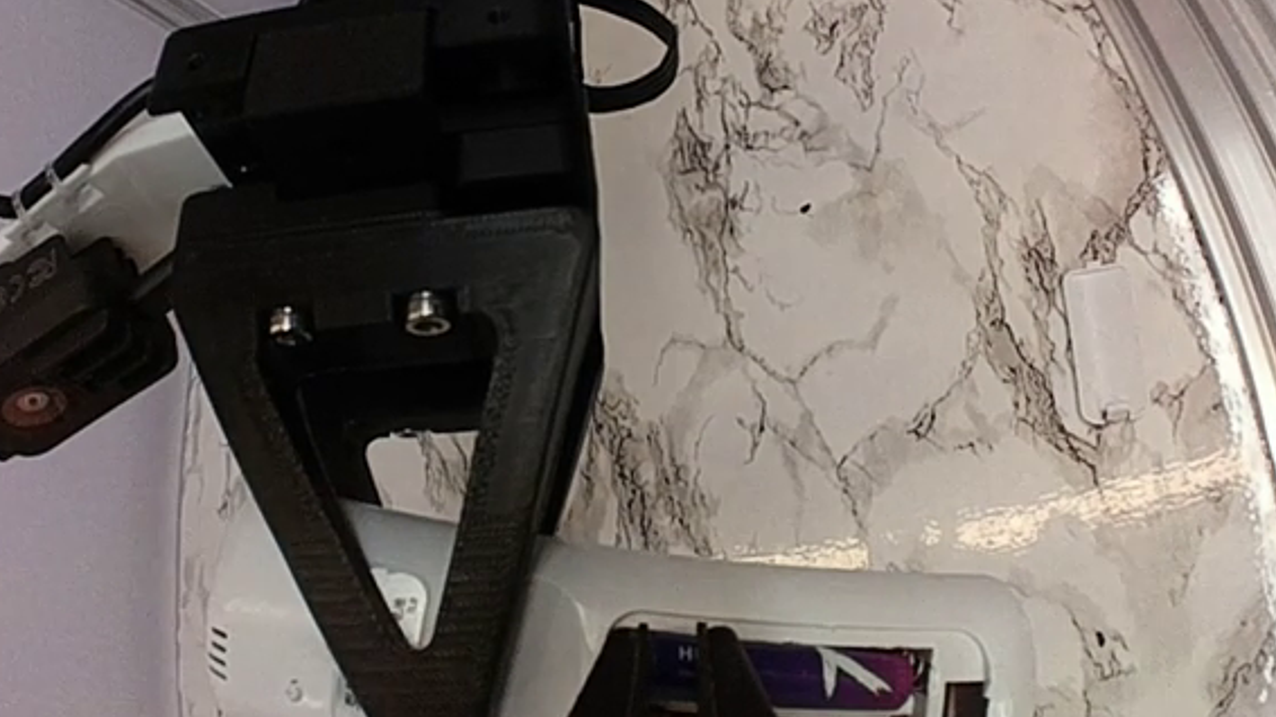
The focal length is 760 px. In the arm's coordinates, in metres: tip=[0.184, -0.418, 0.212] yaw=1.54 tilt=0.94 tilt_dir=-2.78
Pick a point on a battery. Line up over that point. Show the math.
Battery: at (814, 679)
Where the gripper would land: (679, 658)
Error right in the picture ≈ 0.014 m
Error up in the picture ≈ -0.005 m
Picture right, in the arm's axes = (cos(yaw), sin(yaw)) = (cos(1.54), sin(1.54)) = (0.031, 1.000)
Picture up, in the arm's axes = (-sin(yaw), cos(yaw)) = (-1.000, 0.031)
Move = error right × picture right + error up × picture up = 0.014 × (0.031, 1.000) + (-0.005) × (-1.000, 0.031) = (0.005, 0.014) m
Target = tip + move = (0.184, -0.418) + (0.005, 0.014) = (0.189, -0.404) m
Length of the move = √(0.005² + 0.014²) = 0.015 m
Lined up already (within 0.02 m)? 0.015 < 0.02, so yes
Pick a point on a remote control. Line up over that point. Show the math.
Remote control: at (787, 598)
Where the gripper would land: (679, 658)
Error right in the picture ≈ 0.011 m
Error up in the picture ≈ 0.008 m
Picture right, in the arm's axes = (cos(yaw), sin(yaw)) = (cos(1.54), sin(1.54)) = (0.031, 1.000)
Picture up, in the arm's axes = (-sin(yaw), cos(yaw)) = (-1.000, 0.031)
Move = error right × picture right + error up × picture up = 0.011 × (0.031, 1.000) + 0.008 × (-1.000, 0.031) = (-0.008, 0.011) m
Target = tip + move = (0.184, -0.418) + (-0.008, 0.011) = (0.176, -0.407) m
Length of the move = √((-0.008)² + 0.011²) = 0.014 m
Lined up already (within 0.02 m)? 0.014 < 0.02, so yes
